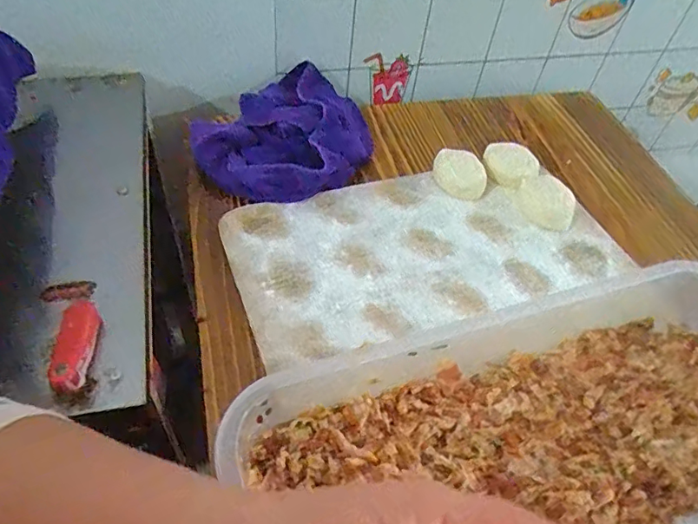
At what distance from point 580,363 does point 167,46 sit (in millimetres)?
680

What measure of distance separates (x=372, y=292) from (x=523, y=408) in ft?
0.601

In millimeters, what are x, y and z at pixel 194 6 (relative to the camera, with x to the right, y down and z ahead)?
(-200, -331, 686)

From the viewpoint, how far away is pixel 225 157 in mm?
590

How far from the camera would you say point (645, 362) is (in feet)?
1.256

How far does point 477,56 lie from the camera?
0.771m

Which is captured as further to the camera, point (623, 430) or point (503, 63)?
point (503, 63)

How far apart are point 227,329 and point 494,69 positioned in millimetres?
576

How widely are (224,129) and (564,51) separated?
527 mm

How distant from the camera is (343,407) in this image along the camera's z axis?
332mm

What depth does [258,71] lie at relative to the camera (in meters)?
0.979

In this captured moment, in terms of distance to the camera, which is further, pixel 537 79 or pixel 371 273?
pixel 537 79

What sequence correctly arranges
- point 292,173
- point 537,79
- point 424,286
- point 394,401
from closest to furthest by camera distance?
point 394,401 < point 424,286 < point 292,173 < point 537,79

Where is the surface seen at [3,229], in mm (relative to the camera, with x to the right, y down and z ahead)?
(-379, -36, 565)

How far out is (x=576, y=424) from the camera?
14.20 inches

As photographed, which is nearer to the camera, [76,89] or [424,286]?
[424,286]

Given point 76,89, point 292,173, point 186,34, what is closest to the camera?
point 292,173

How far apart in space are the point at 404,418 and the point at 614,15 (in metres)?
0.713

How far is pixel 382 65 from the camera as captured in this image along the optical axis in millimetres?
746

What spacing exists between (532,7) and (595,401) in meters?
0.577

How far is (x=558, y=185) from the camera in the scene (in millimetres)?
604

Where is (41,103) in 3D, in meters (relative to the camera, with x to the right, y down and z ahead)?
(-0.371, -0.191, 0.627)

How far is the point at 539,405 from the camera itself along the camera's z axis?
1.220ft
